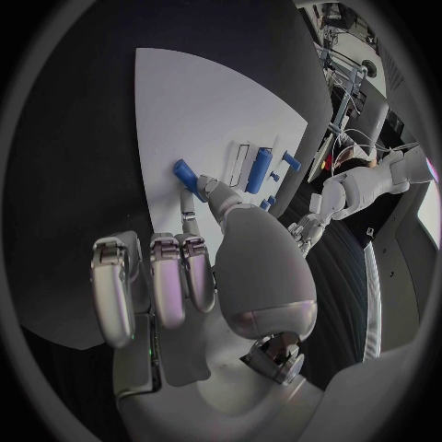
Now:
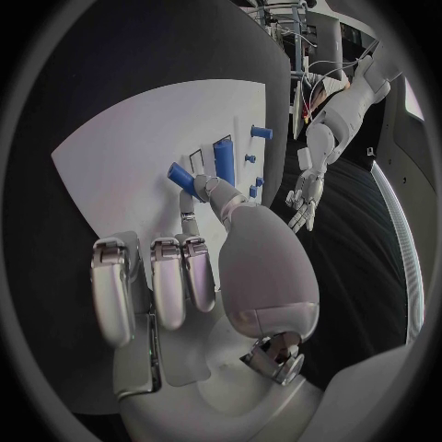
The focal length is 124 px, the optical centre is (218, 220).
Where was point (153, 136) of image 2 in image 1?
[222, 109]
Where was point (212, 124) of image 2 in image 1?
[261, 131]
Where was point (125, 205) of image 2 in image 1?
[176, 149]
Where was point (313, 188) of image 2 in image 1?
[313, 231]
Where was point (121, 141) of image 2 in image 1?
[199, 93]
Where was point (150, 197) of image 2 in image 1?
[197, 157]
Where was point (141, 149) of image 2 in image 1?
[210, 112]
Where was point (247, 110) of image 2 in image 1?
[287, 136]
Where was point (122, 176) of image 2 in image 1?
[186, 122]
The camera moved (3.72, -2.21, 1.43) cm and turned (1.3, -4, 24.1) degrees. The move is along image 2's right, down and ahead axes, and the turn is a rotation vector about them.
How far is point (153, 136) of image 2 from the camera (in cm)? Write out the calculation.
Same point in image 1: (222, 109)
Lens distortion: too large to triangulate
Estimated depth: about 10.2 cm
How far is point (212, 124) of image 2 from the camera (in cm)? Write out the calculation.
Same point in image 1: (261, 131)
Lens distortion: too large to triangulate
Estimated depth: about 15.3 cm
